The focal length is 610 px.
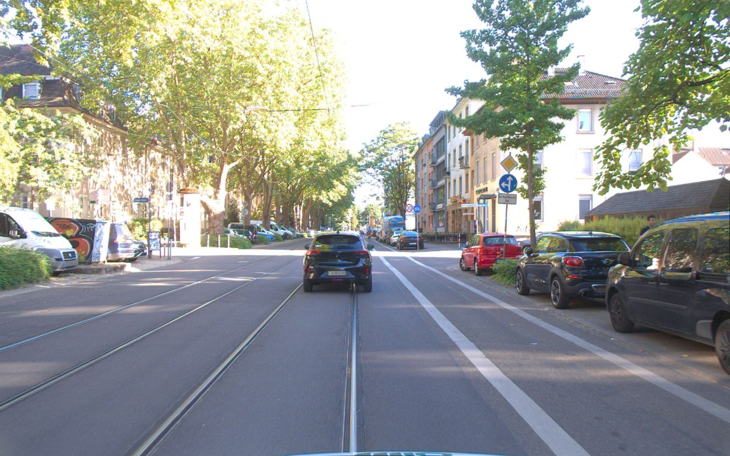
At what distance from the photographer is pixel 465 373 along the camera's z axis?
663 cm

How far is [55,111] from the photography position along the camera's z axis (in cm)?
4705

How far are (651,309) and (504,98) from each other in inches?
431

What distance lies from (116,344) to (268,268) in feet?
55.6

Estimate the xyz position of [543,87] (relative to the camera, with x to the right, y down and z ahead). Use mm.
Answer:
(5130, -3871, 18234)

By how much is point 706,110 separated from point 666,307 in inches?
496

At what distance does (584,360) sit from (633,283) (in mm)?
2408

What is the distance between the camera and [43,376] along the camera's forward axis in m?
6.51

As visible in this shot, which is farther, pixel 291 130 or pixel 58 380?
pixel 291 130

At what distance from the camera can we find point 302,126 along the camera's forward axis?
166 feet

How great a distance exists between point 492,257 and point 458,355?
13784 millimetres

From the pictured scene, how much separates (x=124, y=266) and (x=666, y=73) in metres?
19.5

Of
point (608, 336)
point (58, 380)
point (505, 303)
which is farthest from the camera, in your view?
point (505, 303)

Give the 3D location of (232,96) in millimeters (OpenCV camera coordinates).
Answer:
(-9379, -8216, 41496)

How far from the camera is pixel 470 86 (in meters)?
19.4

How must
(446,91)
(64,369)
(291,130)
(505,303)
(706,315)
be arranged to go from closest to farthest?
(64,369), (706,315), (505,303), (446,91), (291,130)

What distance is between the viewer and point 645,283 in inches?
361

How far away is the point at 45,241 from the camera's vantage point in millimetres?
19267

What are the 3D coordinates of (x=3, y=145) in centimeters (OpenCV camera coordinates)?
(-1883, -384, 3149)

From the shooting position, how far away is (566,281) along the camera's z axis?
12.5 metres

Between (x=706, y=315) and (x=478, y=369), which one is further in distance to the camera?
(x=706, y=315)

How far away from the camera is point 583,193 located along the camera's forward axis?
137 feet
